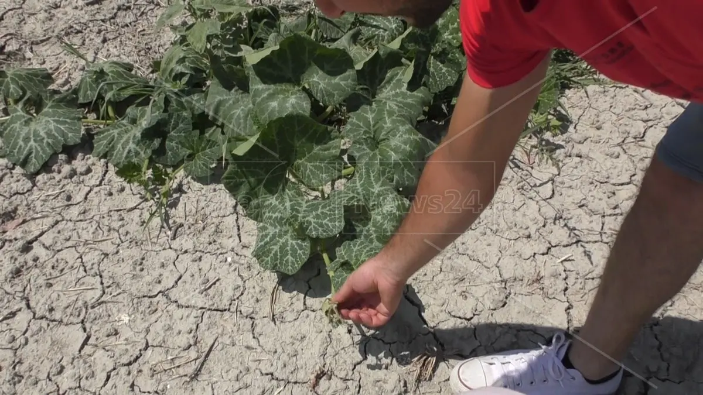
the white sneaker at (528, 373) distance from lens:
4.0 feet.
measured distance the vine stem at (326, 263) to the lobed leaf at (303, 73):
1.1 feet.
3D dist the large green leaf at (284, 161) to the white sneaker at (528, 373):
1.7 feet.
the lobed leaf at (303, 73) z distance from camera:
4.4 feet.
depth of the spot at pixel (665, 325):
4.2 feet.
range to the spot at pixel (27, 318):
4.2 feet.
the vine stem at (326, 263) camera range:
4.2 feet.
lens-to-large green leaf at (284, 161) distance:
4.3 feet.
